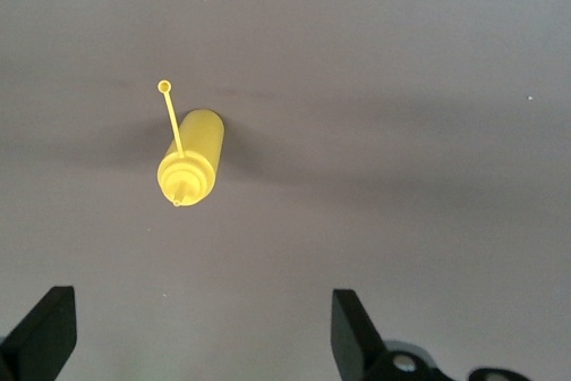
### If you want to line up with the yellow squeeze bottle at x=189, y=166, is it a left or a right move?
Left

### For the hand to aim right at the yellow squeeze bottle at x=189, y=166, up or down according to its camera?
Up

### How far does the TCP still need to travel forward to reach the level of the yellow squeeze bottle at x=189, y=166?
18.9 cm

